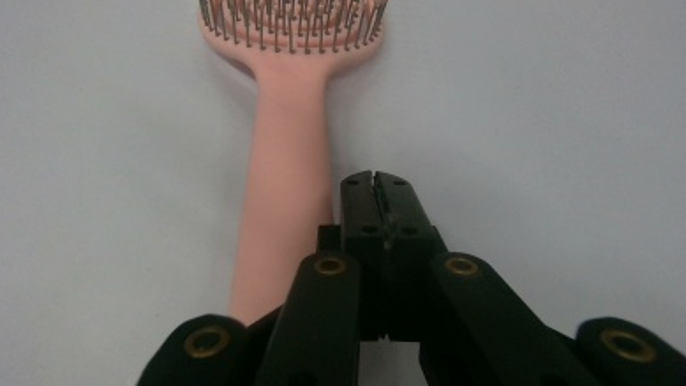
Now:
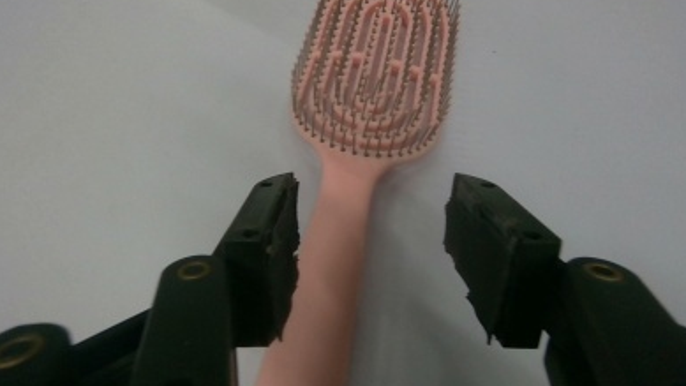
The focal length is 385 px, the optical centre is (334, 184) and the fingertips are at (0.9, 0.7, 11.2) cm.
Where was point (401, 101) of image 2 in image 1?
out of view
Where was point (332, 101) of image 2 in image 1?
[252, 6]
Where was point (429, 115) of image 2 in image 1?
[368, 11]
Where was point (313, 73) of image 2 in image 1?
out of view
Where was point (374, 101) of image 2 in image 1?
[302, 1]
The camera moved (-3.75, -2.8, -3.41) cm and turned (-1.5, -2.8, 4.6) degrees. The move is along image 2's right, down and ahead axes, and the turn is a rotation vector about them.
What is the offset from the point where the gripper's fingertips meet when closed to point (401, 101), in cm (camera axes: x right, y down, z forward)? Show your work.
Match in image 1: out of view, so can't triangulate
Depth ~ 17.2 cm
Right of the camera = (x - centre x) * depth / focal length = (401 - 334) * 17.2 / 385 = 3.0 cm
Down from the camera = (y - centre y) * depth / focal length = (101 - 184) * 17.2 / 385 = -3.7 cm
From the fingertips = (right, down, depth) - fingertips = (3.0, -3.7, 17.2) - (0.9, 0.7, 11.2) = (2.1, -4.4, 6.0) cm
Is that point where the fingertips would close? no
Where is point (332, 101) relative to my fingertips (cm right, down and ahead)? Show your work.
Match in image 1: (252, 6)
Lens distortion: small
Without the rotation = (252, 6) rotated by (1.5, 2.8, -4.6) degrees = (256, 2)
Disparity in y = 2 - 101 = -99 px
Pixels from centre = 2 - 184 = -182 px
Depth = (focal length * move down - pixels from centre * move ahead) / disparity = (385 * (-2.8) - (-182) * (-3.41)) / (-99) = (-1078 - 620.62) / (-99) = -1698.62 / (-99) = 17.2 cm
Right of the camera = (x - centre x) * depth / focal length = (332 - 334) * 17.2 / 385 = -0.1 cm
Down from the camera = (y - centre y) * depth / focal length = (101 - 184) * 17.2 / 385 = -3.7 cm
From the fingertips = (right, down, depth) - fingertips = (-0.1, -3.7, 17.2) - (0.9, 0.7, 11.2) = (-1.0, -4.4, 6.0) cm
Is that point where the fingertips would close? no
